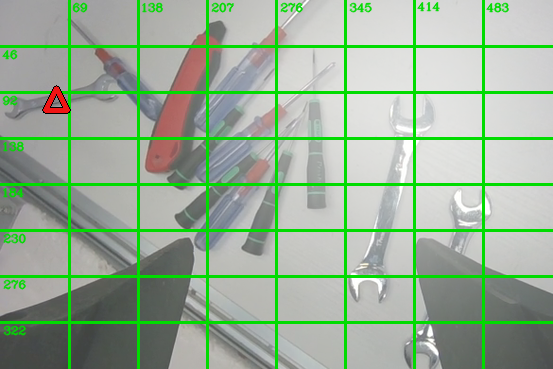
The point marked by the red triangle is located thirty-nine centimetres from the end effector's fingertips.
